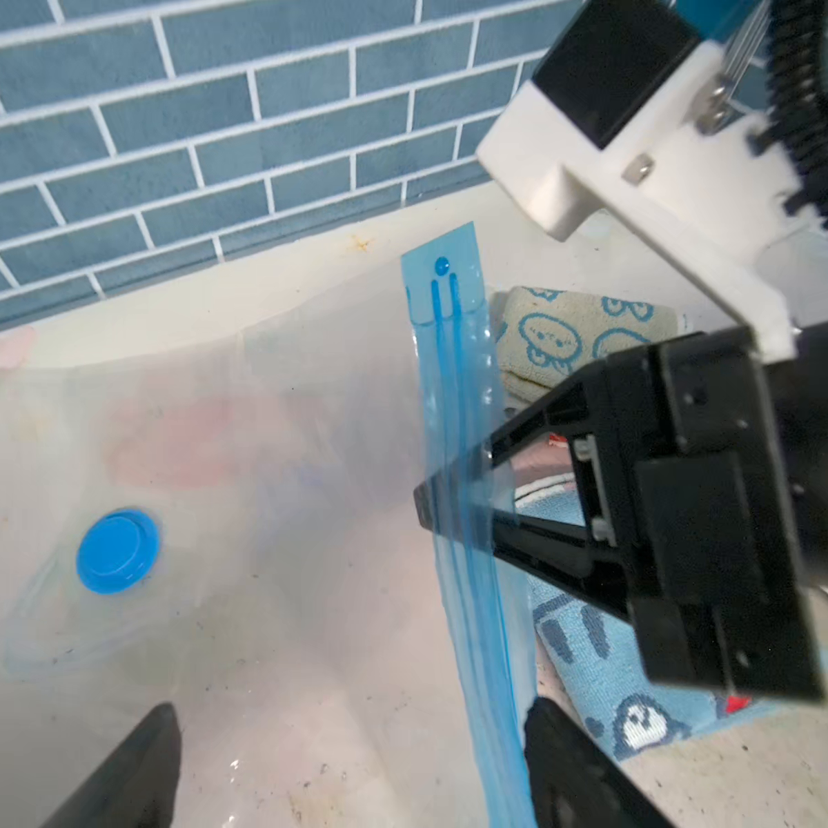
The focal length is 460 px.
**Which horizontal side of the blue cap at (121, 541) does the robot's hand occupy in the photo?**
Right.

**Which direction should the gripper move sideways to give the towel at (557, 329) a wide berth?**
Left.

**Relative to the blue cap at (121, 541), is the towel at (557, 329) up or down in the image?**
Up.

